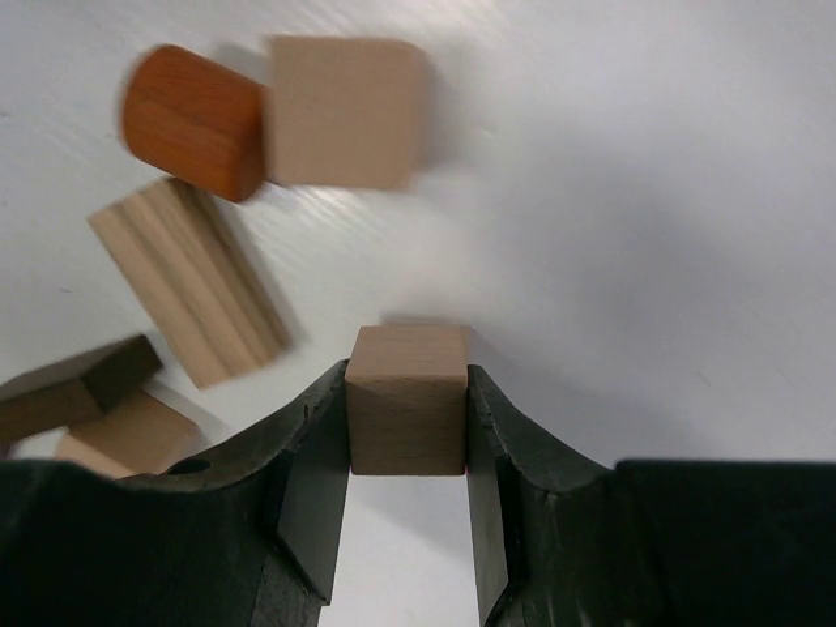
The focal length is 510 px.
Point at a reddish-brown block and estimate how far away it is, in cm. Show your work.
Position in the image: (197, 120)
Endpoints: (175, 176), (224, 66)
Size in the image = √((224 - 175)² + (176 - 66)²) = 120 px
Real size ≈ 2.8 cm
Depth = focal length · real size / size in the image = 510 · 2.8 / 120 = 11.9 cm
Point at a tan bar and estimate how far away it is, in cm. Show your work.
Position in the image: (190, 280)
Endpoints: (137, 190), (254, 370)
Size in the image = √((254 - 137)² + (370 - 190)²) = 215 px
Real size ≈ 5.9 cm
Depth = focal length · real size / size in the image = 510 · 5.9 / 215 = 14.0 cm
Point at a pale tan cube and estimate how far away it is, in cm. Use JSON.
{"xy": [406, 412], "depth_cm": 12.6}
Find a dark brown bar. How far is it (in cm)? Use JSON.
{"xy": [72, 384], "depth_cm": 14.5}
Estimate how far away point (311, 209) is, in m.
0.145
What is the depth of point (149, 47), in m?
0.134
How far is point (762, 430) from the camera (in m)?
0.155
